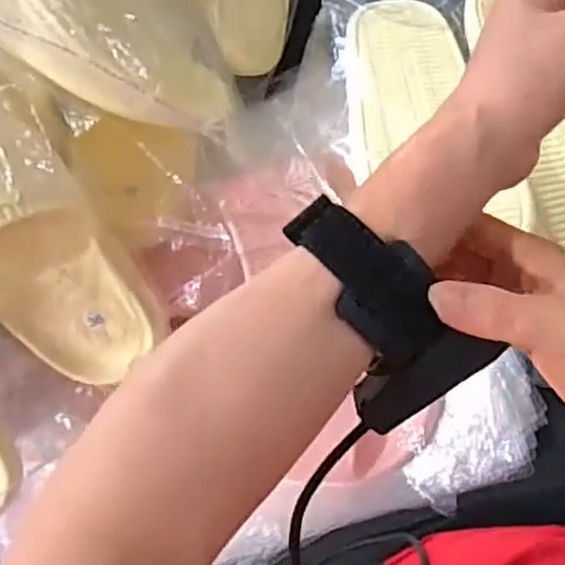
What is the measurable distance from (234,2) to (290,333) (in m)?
0.34

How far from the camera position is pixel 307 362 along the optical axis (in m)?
0.24

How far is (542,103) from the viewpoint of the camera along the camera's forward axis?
254 millimetres

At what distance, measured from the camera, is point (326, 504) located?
0.48m

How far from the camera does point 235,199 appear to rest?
48.9 cm

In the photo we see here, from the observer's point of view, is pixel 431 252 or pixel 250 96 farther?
pixel 250 96

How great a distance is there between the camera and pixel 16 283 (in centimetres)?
44.9

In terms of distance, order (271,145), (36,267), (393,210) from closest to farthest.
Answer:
1. (393,210)
2. (36,267)
3. (271,145)

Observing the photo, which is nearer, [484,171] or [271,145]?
[484,171]

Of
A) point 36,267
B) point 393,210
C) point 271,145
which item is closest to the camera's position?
point 393,210

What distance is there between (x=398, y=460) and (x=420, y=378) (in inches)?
8.47

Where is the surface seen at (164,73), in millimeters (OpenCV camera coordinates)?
(-67, -125, 421)

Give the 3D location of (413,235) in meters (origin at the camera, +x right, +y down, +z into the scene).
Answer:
(0.049, -0.017, 0.245)

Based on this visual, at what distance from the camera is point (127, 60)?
40.3 centimetres

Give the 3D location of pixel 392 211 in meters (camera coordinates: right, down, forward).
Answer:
(0.041, -0.026, 0.245)

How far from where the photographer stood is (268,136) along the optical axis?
514 millimetres

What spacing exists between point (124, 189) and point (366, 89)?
0.600ft

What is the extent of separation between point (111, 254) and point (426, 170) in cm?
26.7

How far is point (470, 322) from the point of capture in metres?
0.24

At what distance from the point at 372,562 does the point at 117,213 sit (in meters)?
0.29

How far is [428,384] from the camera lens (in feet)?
0.93

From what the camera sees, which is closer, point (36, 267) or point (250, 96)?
point (36, 267)

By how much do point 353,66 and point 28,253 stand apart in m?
0.25
